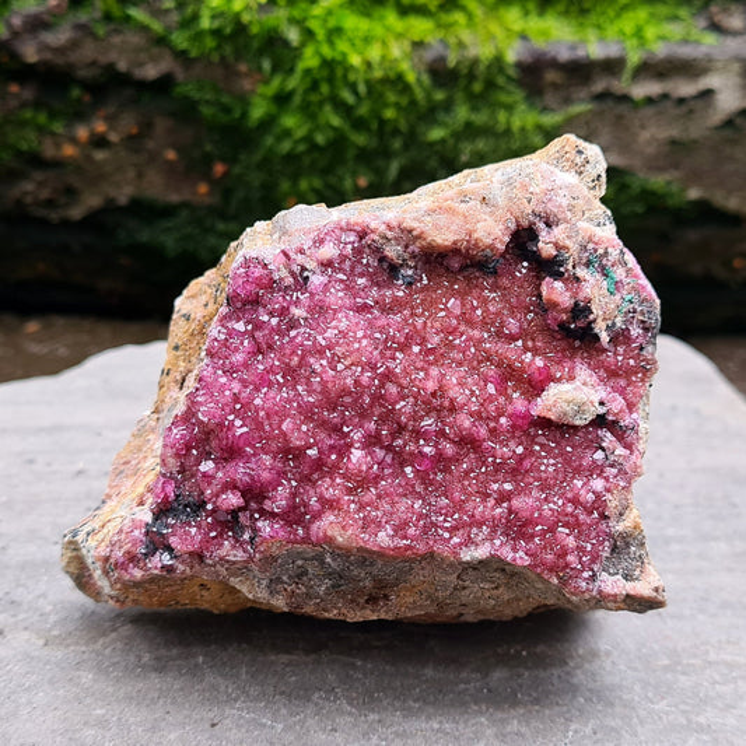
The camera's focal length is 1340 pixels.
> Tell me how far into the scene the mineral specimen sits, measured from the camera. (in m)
0.180
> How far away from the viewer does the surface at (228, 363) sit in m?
0.181
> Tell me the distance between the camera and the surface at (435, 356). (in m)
0.181
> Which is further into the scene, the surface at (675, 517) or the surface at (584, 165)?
surface at (675, 517)
